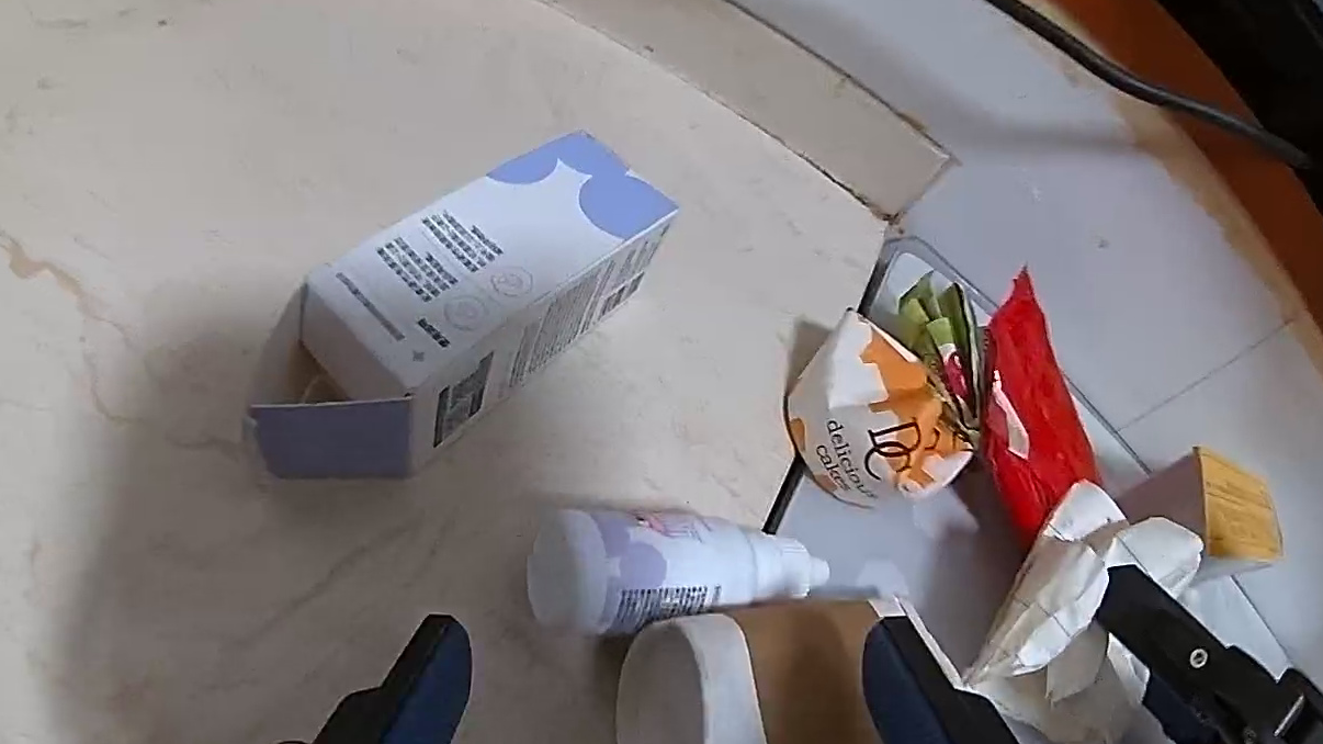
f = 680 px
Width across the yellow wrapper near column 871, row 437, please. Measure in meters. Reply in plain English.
The yellow wrapper near column 871, row 437 is approximately 0.050 m in width.
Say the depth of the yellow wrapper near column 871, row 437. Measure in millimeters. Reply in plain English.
From where the picture was taken, the yellow wrapper near column 871, row 437 is about 167 mm away.
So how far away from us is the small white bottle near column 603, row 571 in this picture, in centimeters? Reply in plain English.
The range from the camera to the small white bottle near column 603, row 571 is 11.8 cm.
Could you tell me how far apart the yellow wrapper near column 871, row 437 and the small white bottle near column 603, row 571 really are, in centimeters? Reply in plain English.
A string stretched from the yellow wrapper near column 871, row 437 to the small white bottle near column 603, row 571 would measure 8.4 cm.
